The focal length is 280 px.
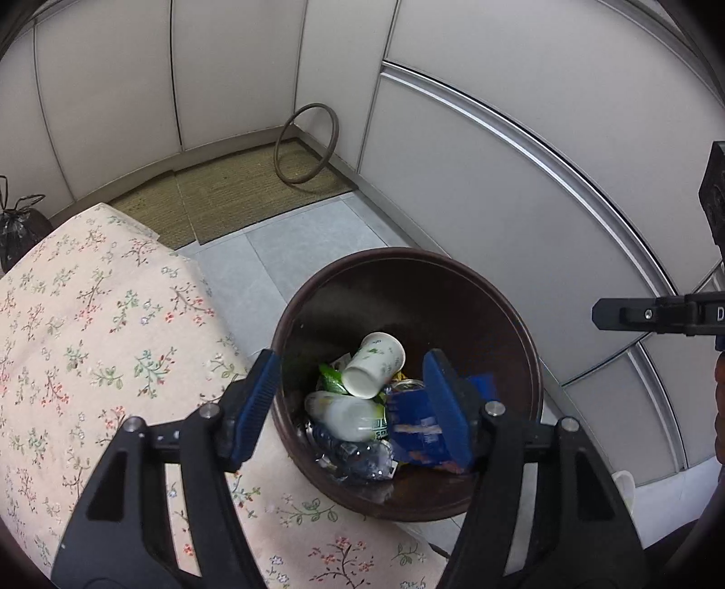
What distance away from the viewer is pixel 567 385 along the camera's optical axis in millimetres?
415

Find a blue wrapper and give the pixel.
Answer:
(416, 426)

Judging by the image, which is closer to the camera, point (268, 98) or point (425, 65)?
point (425, 65)

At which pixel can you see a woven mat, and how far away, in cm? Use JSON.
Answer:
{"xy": [235, 195], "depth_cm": 71.6}

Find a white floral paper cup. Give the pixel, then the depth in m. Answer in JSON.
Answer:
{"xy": [374, 364], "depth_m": 0.347}

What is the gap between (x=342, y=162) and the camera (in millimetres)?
763

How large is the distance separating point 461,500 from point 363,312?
0.235 meters

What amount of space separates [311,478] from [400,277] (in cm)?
22.0

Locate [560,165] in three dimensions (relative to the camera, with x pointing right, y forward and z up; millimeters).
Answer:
(316, 301, 180)

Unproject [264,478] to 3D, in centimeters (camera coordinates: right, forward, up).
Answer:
(-6.4, 16.5, -14.5)

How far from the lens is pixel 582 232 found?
30.9 cm

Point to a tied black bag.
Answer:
(21, 231)

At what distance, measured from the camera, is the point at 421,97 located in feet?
1.453

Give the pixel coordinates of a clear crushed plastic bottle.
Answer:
(358, 452)

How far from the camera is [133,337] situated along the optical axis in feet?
0.673

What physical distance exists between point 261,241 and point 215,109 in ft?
1.540

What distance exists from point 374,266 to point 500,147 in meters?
0.319

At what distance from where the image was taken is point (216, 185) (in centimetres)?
73.2

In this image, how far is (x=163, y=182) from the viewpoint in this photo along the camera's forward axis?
708mm

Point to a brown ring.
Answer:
(306, 142)

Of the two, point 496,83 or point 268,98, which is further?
point 268,98

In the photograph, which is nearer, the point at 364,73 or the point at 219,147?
the point at 364,73

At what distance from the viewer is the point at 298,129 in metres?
0.873
